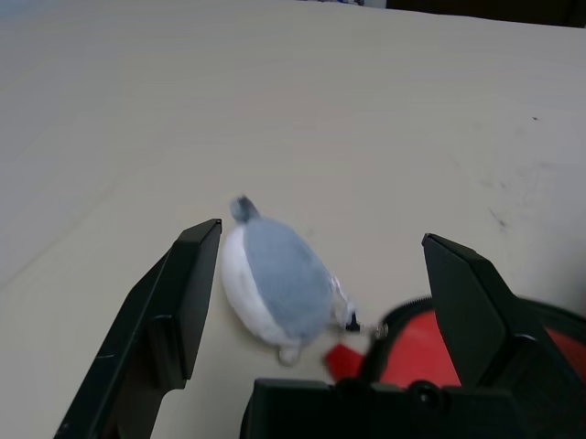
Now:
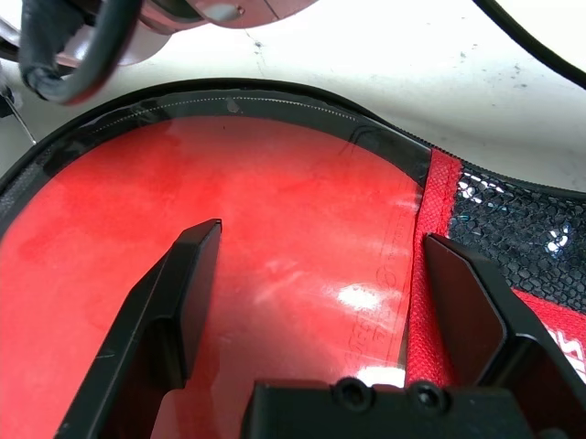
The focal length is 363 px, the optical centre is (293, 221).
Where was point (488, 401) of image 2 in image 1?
on the gripper
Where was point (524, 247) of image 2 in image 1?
out of view
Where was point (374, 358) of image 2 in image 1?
out of view
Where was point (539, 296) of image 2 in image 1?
out of view
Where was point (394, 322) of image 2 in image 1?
out of view
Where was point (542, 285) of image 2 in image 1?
out of view
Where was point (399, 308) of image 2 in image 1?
out of view
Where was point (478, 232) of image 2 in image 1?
out of view
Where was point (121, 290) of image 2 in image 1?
hidden
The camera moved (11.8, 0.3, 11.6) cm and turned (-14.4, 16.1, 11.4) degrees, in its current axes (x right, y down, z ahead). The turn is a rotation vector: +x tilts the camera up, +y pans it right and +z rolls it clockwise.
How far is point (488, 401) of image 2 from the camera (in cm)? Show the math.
Same point in image 1: it moves with the camera, so can't triangulate
Depth: about 6.1 cm
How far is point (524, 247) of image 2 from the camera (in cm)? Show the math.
Same point in image 1: out of view, so can't triangulate
Depth: about 13.5 cm
